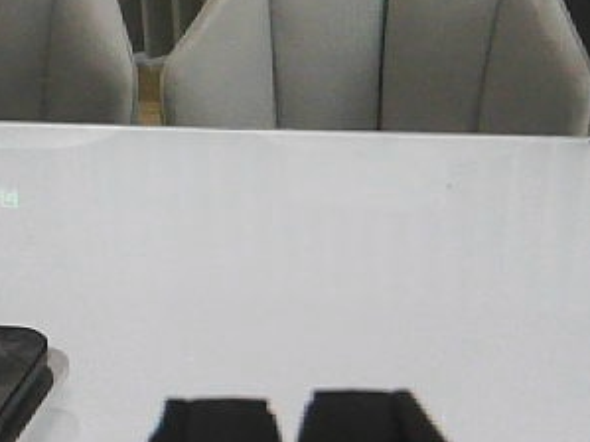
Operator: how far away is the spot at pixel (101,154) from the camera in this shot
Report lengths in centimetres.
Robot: 82.9
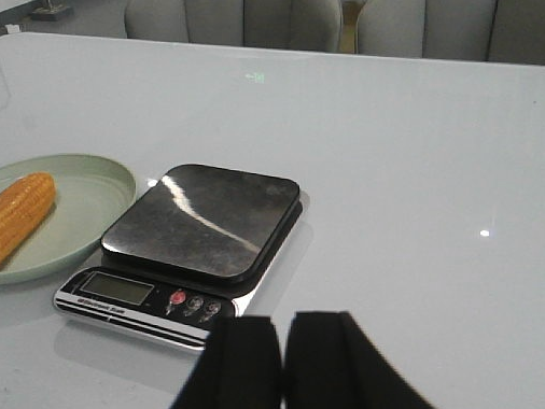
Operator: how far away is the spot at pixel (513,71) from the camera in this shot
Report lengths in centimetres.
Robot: 76.4
